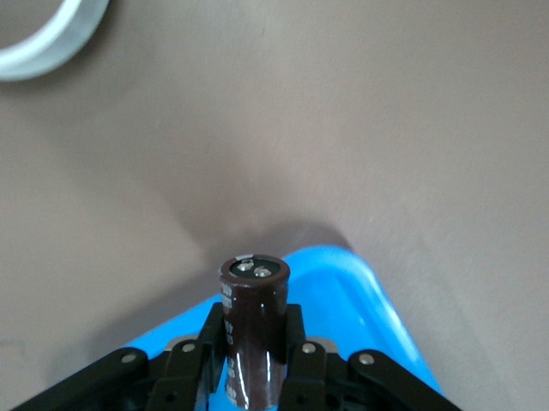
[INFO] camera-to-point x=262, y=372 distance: 5 in
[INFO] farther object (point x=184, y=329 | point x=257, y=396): point x=184, y=329
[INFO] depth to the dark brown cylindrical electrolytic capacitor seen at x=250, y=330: 5 in
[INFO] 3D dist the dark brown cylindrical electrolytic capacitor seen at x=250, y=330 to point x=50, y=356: 9 in
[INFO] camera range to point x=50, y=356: 10 in
